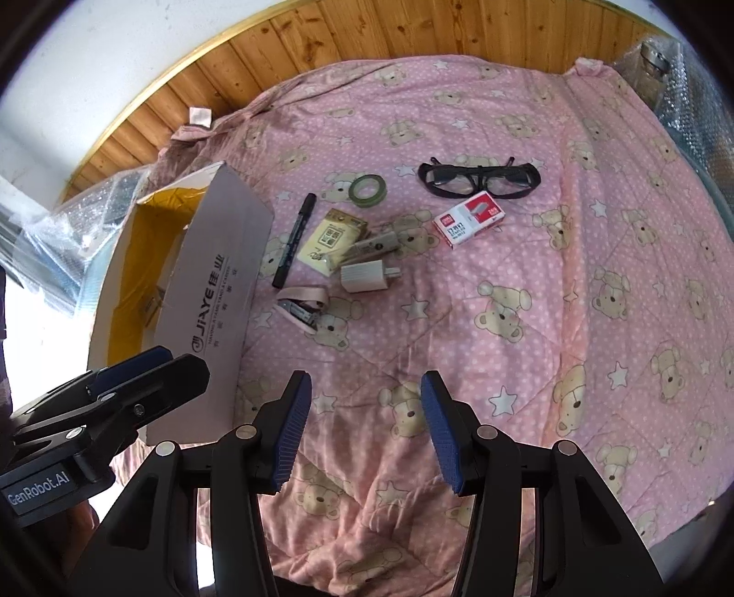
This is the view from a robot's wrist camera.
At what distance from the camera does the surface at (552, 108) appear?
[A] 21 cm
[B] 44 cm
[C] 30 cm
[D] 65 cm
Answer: [C]
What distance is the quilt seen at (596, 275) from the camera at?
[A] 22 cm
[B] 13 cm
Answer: [A]
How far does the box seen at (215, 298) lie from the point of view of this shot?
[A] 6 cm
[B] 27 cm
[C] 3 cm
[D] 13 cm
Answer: [B]
